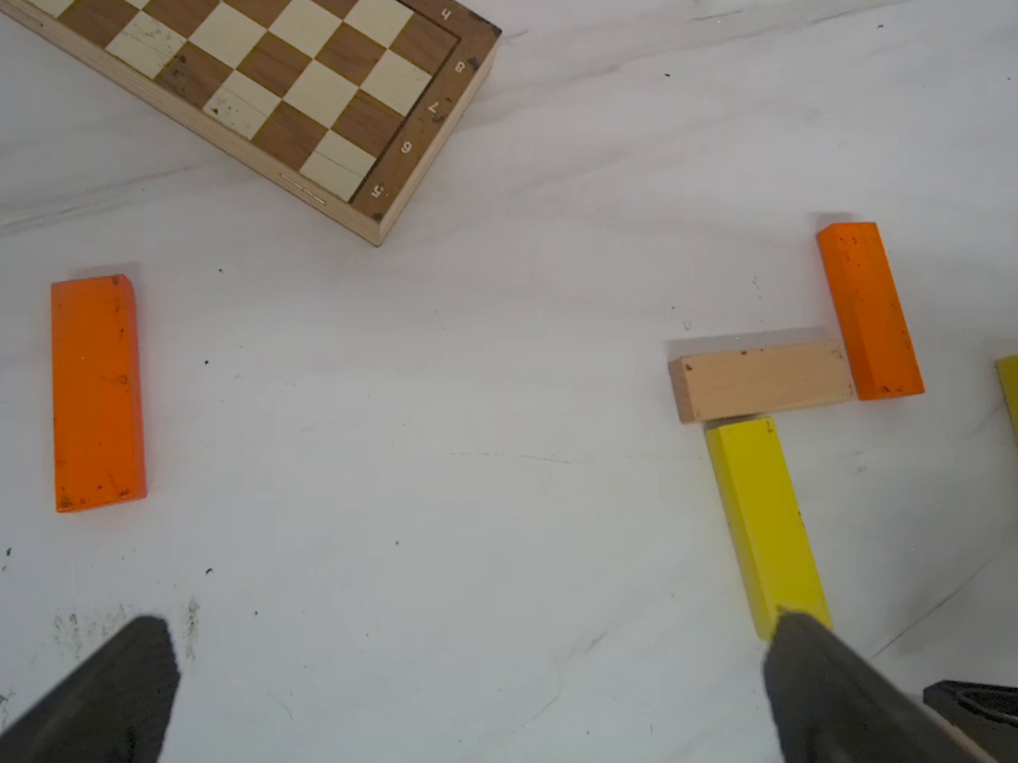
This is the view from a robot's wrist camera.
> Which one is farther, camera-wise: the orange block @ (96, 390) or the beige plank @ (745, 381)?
the beige plank
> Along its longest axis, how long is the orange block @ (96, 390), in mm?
87 mm
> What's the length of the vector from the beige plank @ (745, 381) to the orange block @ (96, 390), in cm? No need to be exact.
29 cm
